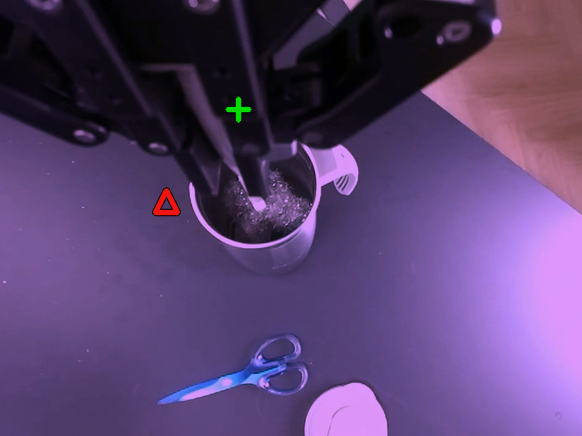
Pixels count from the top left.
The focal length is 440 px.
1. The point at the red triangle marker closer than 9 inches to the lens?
no
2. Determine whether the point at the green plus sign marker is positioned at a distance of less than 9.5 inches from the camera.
yes
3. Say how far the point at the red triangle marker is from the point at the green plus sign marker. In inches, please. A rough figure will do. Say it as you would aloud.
seventeen inches
